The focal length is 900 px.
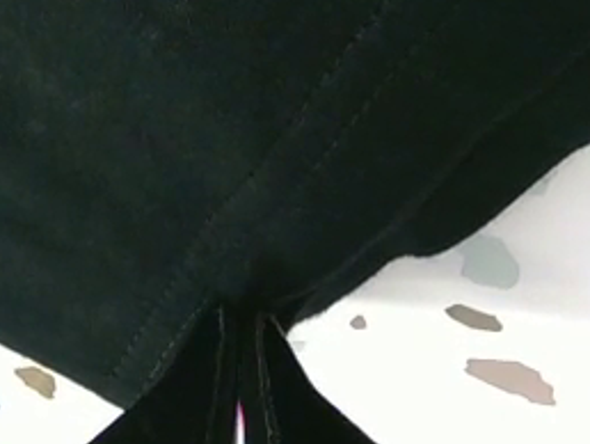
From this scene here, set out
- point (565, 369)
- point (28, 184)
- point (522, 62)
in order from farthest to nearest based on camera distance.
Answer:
1. point (565, 369)
2. point (28, 184)
3. point (522, 62)

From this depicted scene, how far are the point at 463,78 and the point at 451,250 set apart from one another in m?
0.043

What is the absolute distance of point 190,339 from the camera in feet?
0.410

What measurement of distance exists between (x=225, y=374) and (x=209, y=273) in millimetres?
30

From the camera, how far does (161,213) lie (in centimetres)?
13.3

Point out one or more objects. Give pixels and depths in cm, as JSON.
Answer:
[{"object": "black hem", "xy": [426, 124], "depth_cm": 10.7}]

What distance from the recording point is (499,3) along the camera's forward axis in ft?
0.305

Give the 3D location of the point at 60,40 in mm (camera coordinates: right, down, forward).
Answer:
(-29, -23, 111)

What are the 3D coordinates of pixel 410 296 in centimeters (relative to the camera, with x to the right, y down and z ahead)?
(1.9, 1.2, 15.2)

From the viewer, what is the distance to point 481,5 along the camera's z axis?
0.094 meters

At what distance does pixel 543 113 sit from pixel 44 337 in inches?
3.93

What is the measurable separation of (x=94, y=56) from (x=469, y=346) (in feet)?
0.285

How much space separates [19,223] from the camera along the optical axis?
14.2 centimetres

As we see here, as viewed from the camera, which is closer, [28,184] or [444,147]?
[444,147]

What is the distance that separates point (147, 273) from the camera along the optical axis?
0.473ft

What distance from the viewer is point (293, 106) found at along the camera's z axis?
111 mm

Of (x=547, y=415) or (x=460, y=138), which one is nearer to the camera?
(x=460, y=138)

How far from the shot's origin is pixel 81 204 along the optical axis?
0.136 m
